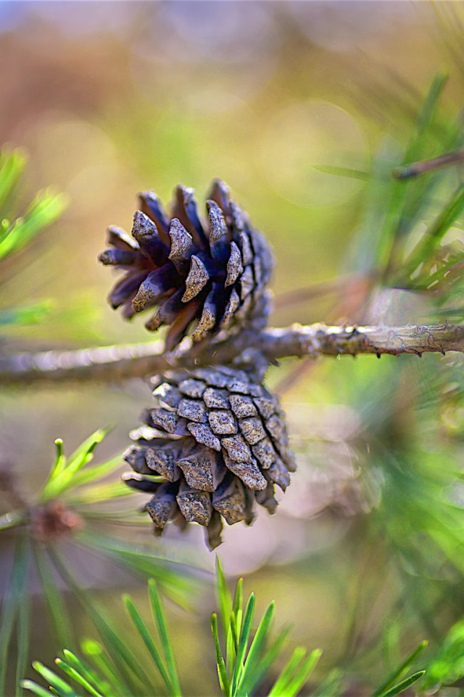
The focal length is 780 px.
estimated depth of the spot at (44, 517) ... 22.6 cm
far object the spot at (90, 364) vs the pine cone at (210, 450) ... the spot at (90, 364)
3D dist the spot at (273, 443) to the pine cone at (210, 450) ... 1.5 cm
